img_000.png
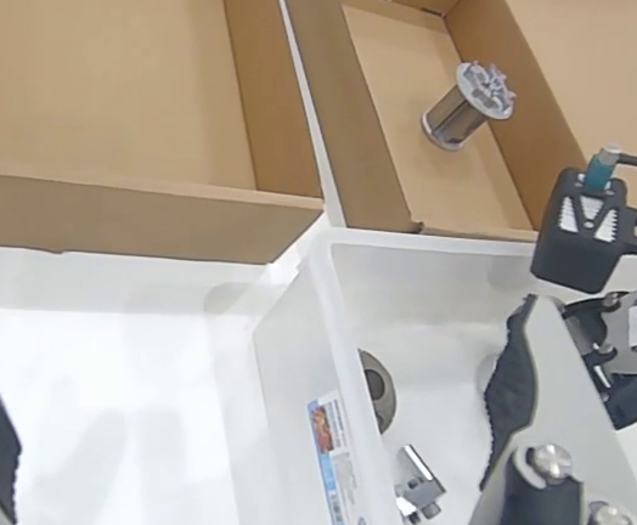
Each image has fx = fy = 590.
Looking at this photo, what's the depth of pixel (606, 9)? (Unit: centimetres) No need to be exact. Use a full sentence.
The distance between the camera and pixel (606, 9) comes out to 62 cm.

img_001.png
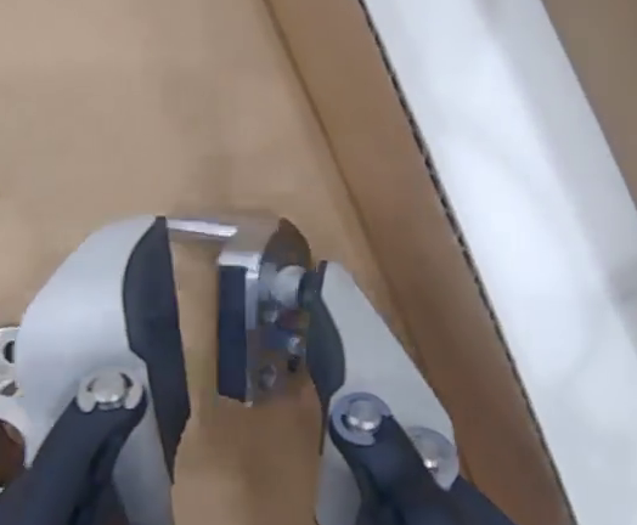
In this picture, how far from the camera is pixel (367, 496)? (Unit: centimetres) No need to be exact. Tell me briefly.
Pixel (367, 496) appears at a camera distance of 8 cm.

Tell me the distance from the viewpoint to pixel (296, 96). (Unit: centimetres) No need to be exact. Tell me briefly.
In camera coordinates, pixel (296, 96) has a depth of 15 cm.

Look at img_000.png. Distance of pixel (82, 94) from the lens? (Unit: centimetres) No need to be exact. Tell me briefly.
The camera depth at pixel (82, 94) is 36 cm.

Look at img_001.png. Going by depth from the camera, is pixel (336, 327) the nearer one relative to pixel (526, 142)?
Yes

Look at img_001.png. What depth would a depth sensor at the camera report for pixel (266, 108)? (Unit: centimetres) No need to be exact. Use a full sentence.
Relative to the camera, pixel (266, 108) sits at a depth of 15 cm.

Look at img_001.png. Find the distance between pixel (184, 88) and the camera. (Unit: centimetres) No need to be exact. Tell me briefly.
The depth of pixel (184, 88) is 14 cm.

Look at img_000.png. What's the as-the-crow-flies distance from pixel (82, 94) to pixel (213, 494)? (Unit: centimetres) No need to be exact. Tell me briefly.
The distance of pixel (82, 94) from pixel (213, 494) is about 26 cm.

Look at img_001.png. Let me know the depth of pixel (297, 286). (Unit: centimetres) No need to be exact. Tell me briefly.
Measured from the camera, pixel (297, 286) is 13 cm away.

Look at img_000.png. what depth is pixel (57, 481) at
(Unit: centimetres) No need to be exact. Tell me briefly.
The camera sees pixel (57, 481) at a depth of 25 cm.

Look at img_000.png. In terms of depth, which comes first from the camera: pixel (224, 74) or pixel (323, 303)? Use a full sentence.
Between pixel (224, 74) and pixel (323, 303), the one more in the foreground is pixel (323, 303).

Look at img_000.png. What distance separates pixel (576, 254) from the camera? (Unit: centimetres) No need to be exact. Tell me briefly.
The distance between the lens and pixel (576, 254) is 29 cm.

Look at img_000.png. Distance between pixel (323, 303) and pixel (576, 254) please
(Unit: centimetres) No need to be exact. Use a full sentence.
Pixel (576, 254) lies at a distance from pixel (323, 303) of about 12 cm.

